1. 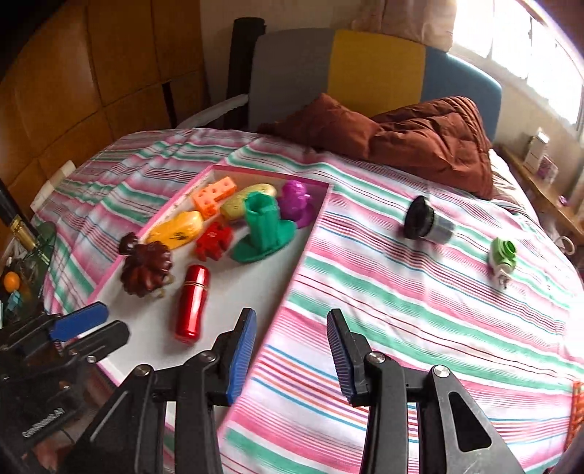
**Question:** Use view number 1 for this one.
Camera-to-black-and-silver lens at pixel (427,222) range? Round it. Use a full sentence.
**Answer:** The estimated depth of the black-and-silver lens at pixel (427,222) from the camera is 23 centimetres.

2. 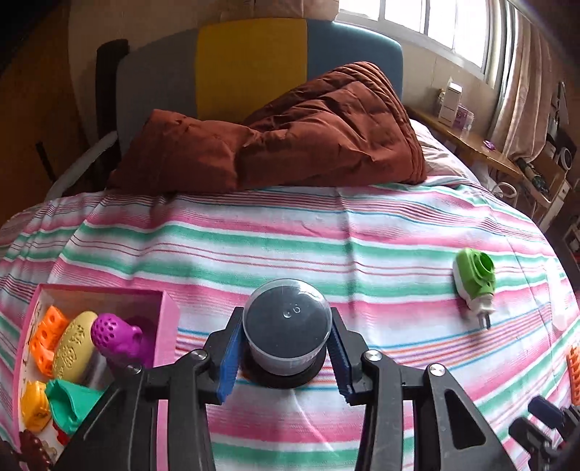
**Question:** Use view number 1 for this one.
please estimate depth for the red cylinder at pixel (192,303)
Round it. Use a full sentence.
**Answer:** The picture puts the red cylinder at pixel (192,303) at a depth of 17 centimetres.

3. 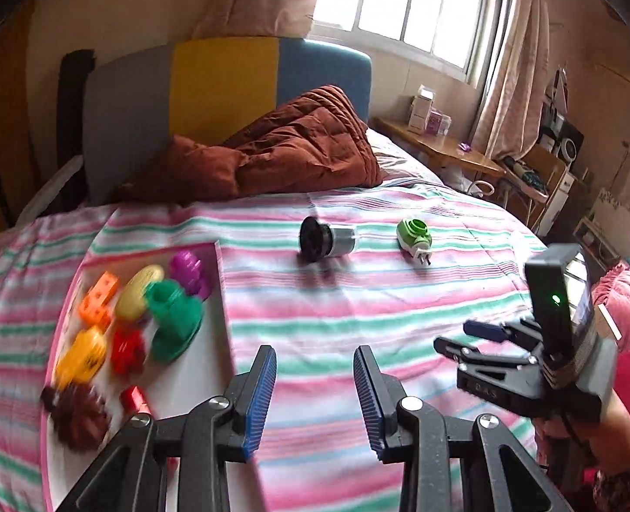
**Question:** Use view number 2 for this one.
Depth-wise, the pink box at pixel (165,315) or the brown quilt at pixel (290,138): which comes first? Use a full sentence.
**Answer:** Looking at the pink box at pixel (165,315) and the brown quilt at pixel (290,138), what sits nearer the lens is the pink box.

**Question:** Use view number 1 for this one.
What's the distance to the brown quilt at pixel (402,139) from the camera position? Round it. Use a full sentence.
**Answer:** In camera coordinates, the brown quilt at pixel (402,139) has a depth of 33 centimetres.

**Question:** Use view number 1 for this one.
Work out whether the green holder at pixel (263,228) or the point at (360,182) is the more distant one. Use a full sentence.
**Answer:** Of the green holder at pixel (263,228) and the point at (360,182), the more distant from the viewpoint is the point at (360,182).

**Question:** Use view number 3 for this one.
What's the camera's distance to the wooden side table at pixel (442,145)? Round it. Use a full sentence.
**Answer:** The distance between the camera and the wooden side table at pixel (442,145) comes out to 104 centimetres.

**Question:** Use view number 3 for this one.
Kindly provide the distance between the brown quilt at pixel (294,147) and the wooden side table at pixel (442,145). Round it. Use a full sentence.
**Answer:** The estimated distance from the wooden side table at pixel (442,145) to the brown quilt at pixel (294,147) is 89 centimetres.

